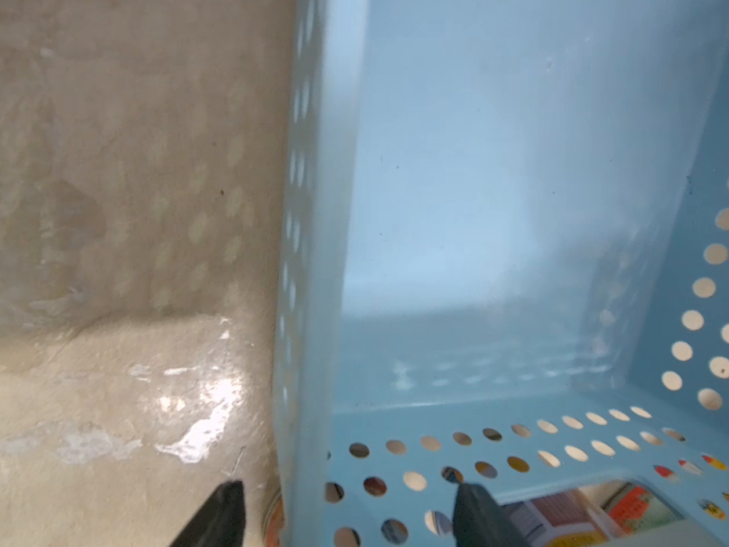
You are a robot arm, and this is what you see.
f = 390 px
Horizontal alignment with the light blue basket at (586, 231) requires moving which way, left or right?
Right

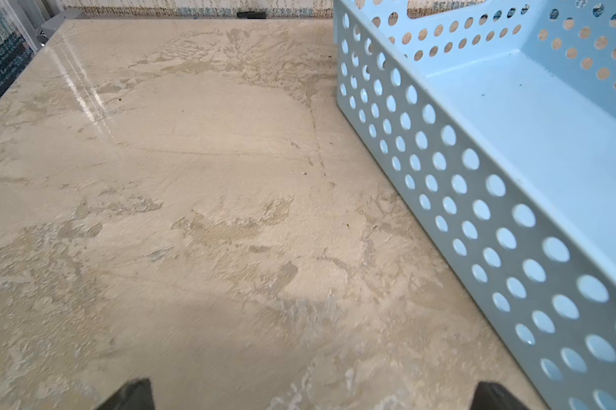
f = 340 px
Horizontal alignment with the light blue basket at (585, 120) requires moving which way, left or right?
Right

